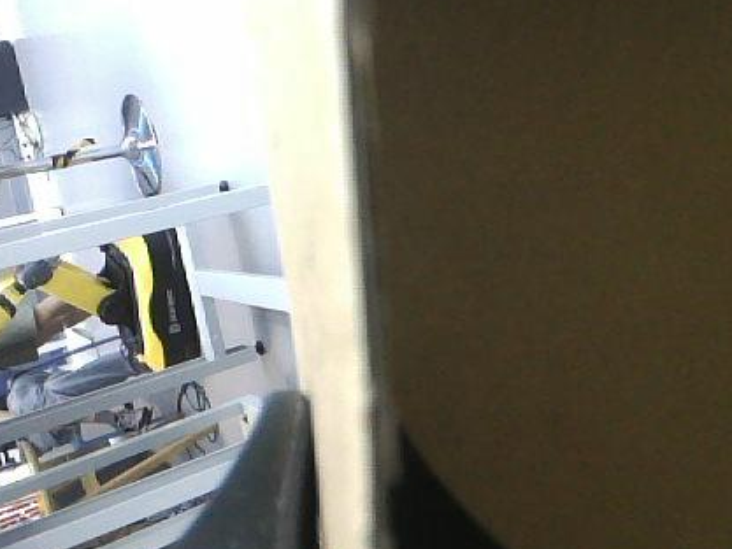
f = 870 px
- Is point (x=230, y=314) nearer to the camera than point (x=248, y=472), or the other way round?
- Going with point (x=248, y=472).
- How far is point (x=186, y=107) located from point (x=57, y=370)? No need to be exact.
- The distance is about 1.3 meters.
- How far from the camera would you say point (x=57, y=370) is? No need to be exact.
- Somewhere near 3.5 meters.
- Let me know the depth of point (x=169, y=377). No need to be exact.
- Approximately 3.0 meters.
